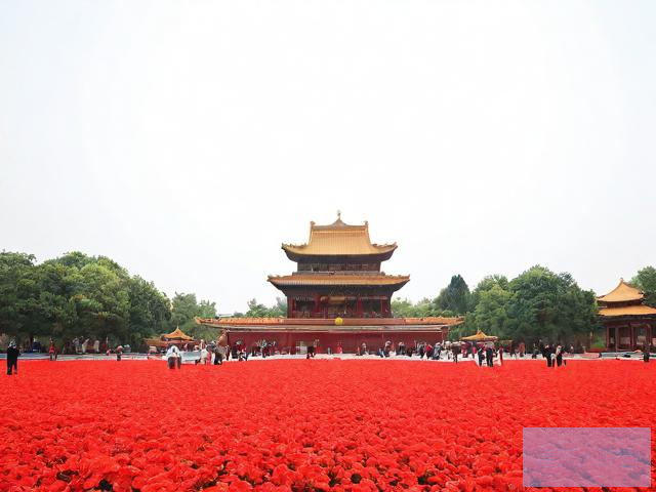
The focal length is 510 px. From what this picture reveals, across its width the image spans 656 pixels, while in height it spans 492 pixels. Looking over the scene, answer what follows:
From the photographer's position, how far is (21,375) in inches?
695

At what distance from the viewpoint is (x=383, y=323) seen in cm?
4028

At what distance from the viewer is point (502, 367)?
2275 cm

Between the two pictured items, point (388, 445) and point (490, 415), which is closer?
point (388, 445)

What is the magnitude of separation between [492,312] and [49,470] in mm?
53729

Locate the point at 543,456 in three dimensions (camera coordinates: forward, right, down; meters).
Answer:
(5.21, 2.22, 2.17)

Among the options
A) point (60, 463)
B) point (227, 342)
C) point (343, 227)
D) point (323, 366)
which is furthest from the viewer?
point (343, 227)

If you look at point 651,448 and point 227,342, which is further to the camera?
point 227,342

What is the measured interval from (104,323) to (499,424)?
3827 centimetres

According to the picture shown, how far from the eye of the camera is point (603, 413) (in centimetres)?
867

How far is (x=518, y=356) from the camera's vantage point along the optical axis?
3934 cm

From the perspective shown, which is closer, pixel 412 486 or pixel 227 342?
pixel 412 486

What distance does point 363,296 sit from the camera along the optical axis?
146ft

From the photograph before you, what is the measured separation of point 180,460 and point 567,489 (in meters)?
3.62

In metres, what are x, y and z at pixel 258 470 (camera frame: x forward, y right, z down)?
(4.71, -0.64, 2.10)

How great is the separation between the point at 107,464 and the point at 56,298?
37809 mm

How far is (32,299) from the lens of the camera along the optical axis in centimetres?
3634

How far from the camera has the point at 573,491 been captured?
4141mm

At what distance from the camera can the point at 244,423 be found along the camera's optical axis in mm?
7250

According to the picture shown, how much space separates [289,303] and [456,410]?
3694cm

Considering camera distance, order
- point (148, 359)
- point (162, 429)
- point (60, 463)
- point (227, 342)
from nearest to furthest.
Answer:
point (60, 463)
point (162, 429)
point (148, 359)
point (227, 342)

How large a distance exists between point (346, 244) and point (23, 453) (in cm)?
4459

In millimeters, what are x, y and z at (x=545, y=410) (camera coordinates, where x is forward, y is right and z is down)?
(8797, 3794, 2865)
